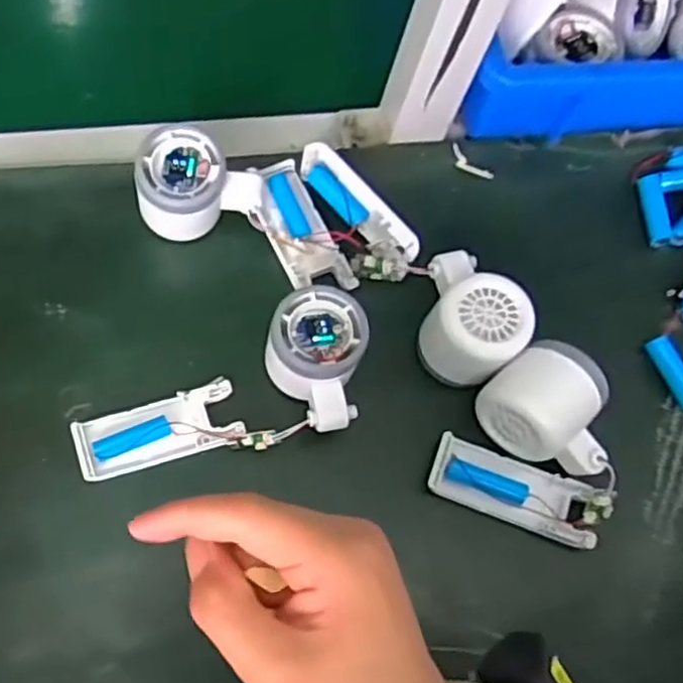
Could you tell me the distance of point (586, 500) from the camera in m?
0.45

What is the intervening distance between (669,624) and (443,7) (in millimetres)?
389

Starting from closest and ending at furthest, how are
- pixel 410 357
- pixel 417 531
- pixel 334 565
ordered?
pixel 334 565 → pixel 417 531 → pixel 410 357

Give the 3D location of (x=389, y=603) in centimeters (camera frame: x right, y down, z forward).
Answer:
(1.7, 9.8, 25.2)

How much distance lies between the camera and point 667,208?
566 millimetres

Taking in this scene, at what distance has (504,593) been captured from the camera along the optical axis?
1.411ft

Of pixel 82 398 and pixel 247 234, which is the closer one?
pixel 82 398

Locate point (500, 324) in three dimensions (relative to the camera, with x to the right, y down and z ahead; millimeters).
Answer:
(91, -6, 451)

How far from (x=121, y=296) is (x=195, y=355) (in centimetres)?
6.9

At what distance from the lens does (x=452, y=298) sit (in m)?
0.46

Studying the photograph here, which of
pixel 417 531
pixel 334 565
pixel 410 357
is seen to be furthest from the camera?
pixel 410 357

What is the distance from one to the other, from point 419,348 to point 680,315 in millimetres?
184

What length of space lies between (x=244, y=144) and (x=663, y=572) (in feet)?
1.34

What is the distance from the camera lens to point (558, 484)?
0.46m

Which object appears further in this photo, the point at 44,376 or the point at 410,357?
the point at 410,357

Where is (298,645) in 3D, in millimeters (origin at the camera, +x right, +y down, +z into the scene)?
(-14, 106, 231)

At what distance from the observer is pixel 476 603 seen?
1.386 feet

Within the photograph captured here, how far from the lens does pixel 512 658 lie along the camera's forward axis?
0.31m

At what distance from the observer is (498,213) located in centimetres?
57.3

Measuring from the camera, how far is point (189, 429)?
425mm

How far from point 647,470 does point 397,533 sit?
17.3 centimetres

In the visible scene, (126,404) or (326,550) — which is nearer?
(326,550)

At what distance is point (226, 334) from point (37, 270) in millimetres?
139
